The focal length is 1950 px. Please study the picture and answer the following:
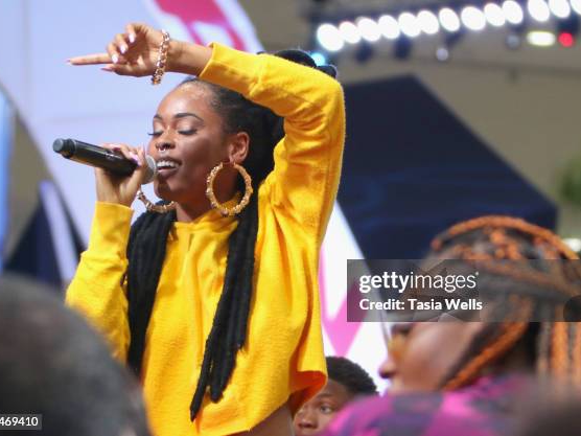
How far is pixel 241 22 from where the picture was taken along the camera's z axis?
22.0 feet

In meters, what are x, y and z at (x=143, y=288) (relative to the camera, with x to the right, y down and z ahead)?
(-0.31, 0.15, 4.17)

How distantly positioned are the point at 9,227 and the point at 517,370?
39.1ft

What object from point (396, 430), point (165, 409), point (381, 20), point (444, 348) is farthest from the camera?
point (381, 20)

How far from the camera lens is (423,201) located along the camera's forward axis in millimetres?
15447

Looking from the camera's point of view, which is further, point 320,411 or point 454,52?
point 454,52

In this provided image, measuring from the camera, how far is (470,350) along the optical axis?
267 cm

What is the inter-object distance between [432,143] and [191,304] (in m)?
11.5

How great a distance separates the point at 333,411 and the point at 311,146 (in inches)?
60.0

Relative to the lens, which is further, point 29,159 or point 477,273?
point 29,159

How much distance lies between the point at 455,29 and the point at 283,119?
30.1ft

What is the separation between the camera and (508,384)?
2500mm

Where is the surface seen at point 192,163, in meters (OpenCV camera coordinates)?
(-0.21, -0.12, 4.26)

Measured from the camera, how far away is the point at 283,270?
166 inches

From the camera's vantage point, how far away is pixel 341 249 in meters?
6.45

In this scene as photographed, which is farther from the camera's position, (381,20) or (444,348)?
(381,20)

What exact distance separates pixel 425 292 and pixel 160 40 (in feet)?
3.03

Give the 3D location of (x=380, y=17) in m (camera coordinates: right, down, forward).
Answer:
(0.66, -1.46, 14.19)

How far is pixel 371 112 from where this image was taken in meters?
15.5

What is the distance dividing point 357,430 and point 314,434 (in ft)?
10.00

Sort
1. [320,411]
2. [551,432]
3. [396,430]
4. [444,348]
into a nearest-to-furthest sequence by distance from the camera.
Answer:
[551,432], [396,430], [444,348], [320,411]

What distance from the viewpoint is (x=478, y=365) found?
2.64 m

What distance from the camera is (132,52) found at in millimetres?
3944
